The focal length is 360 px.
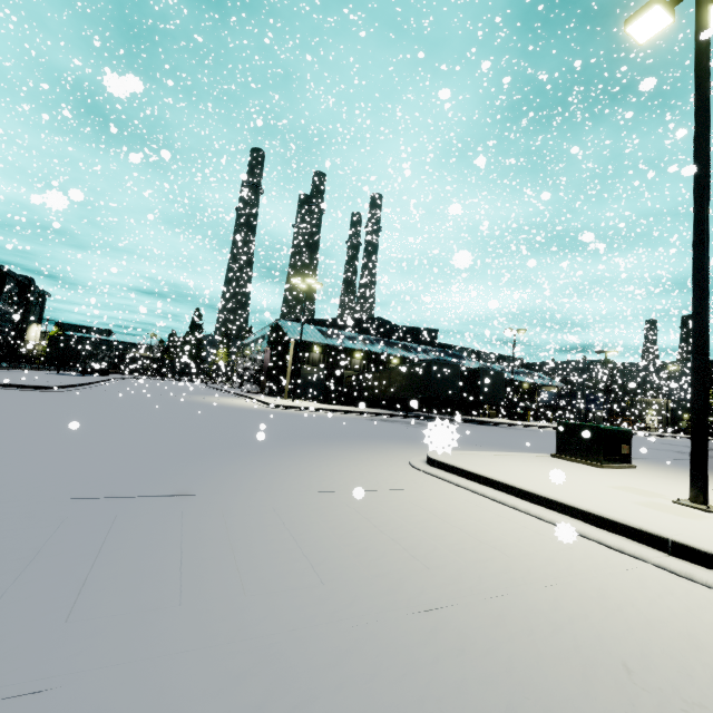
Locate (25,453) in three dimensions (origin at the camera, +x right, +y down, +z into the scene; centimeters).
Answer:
(-548, 161, 590)

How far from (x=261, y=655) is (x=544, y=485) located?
5.92 meters

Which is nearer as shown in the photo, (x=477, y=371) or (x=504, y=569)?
(x=504, y=569)

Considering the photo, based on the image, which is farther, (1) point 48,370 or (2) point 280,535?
(1) point 48,370

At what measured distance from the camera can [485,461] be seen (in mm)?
8375

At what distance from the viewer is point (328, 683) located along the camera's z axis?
192 cm

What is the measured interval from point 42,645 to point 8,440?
6.76 metres

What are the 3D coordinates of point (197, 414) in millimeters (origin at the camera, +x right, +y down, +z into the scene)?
(-6464, 2381, 14516)

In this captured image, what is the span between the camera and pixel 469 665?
7.07ft

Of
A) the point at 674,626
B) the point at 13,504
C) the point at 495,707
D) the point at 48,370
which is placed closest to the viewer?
the point at 495,707

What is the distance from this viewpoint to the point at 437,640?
236 centimetres

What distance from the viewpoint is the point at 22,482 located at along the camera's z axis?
14.8 feet

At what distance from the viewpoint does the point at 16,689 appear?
1695 millimetres

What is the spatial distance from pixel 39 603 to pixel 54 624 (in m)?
0.29

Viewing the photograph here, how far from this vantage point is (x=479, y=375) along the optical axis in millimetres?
28578

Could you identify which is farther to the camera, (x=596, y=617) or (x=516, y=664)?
(x=596, y=617)

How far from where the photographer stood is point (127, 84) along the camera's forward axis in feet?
8.99

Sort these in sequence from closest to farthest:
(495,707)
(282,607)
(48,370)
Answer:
(495,707) < (282,607) < (48,370)

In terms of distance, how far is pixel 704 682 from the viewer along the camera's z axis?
2.21 metres

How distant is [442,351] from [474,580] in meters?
42.8

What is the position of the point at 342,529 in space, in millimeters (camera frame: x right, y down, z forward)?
(-158, 1967, 4047)

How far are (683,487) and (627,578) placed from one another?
6.07 m

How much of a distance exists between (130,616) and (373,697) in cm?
159
